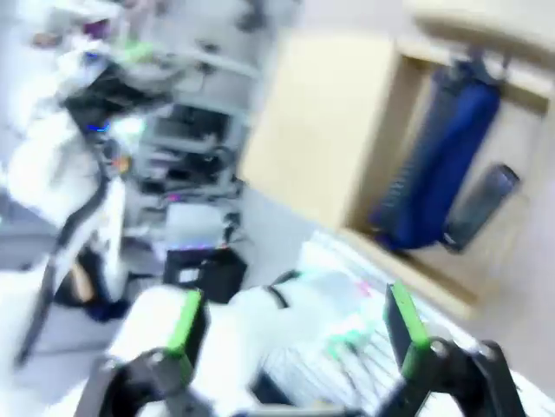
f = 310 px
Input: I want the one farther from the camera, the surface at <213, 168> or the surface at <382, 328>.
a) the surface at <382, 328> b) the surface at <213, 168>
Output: b) the surface at <213, 168>
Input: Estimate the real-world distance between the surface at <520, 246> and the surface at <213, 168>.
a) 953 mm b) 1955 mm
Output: b) 1955 mm
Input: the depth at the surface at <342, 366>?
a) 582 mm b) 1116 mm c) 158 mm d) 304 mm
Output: a) 582 mm
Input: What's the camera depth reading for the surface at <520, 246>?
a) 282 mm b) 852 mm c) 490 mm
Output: a) 282 mm
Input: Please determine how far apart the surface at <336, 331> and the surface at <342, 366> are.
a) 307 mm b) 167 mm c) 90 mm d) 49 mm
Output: c) 90 mm
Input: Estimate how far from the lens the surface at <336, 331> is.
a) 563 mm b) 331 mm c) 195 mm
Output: a) 563 mm
